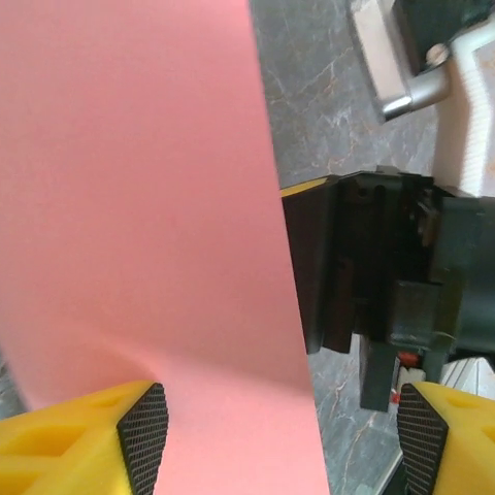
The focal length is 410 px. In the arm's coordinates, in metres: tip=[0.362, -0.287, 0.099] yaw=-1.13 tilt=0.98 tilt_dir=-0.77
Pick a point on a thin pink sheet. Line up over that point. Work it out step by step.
Thin pink sheet: pixel (120, 236)
Going straight down, the gripper lands at: (264, 392)
Offset right in the image: about -0.025 m
Offset up in the image: about 0.039 m
Image right, in the arm's axes = (cos(yaw), sin(yaw)) = (cos(-1.13), sin(-1.13)) = (0.427, -0.904)
Image up, in the arm's axes = (-sin(yaw), cos(yaw)) = (0.904, 0.427)
Move = offset right * image right + offset up * image up = -0.025 * (0.427, -0.904) + 0.039 * (0.904, 0.427) = (0.025, 0.039) m
New position = tip + move = (0.362, -0.287) + (0.025, 0.039) = (0.387, -0.248) m
Distance to move = sqrt(0.025^2 + 0.039^2) = 0.046 m
Lined up before the move (within 0.02 m)? 0.046 >= 0.02, so no
